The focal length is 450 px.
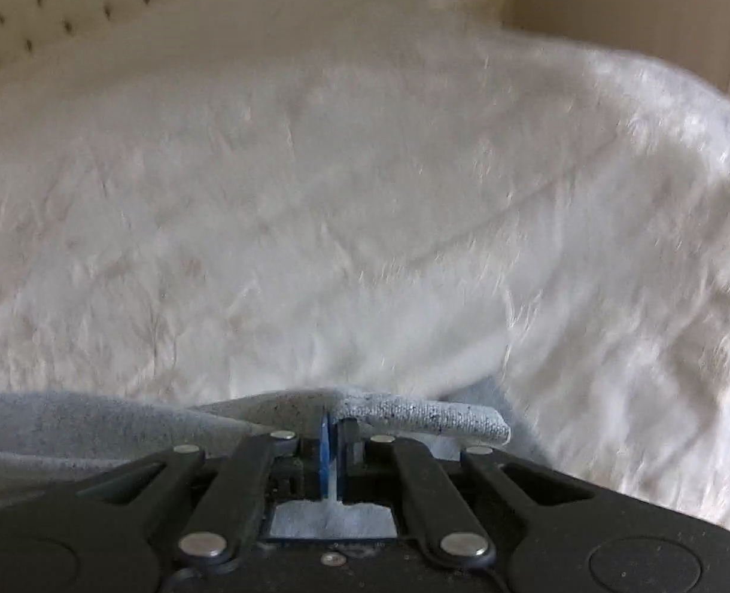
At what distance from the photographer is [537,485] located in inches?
3.06

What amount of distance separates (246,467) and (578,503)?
62mm

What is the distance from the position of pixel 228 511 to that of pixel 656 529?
0.069 m

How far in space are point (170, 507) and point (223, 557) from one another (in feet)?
0.067

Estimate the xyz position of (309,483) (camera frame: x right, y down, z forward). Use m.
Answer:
(-0.013, 0.043, 0.097)

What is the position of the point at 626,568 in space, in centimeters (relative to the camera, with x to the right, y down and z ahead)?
(3.8, 3.7, 4.6)

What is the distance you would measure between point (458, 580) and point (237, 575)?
0.029m

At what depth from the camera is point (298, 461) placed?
0.098 metres

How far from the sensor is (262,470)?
7.9cm

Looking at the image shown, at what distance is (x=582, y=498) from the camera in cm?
6.9

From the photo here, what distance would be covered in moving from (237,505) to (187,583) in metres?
0.019

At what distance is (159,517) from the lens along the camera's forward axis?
60mm

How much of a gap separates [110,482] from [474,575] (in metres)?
0.066

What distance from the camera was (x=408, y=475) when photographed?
0.261 feet

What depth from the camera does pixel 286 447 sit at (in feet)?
0.318

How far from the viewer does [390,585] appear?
4.9 centimetres

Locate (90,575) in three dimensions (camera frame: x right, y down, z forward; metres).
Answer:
(-0.036, 0.036, 0.042)

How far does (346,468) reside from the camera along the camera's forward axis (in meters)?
0.100
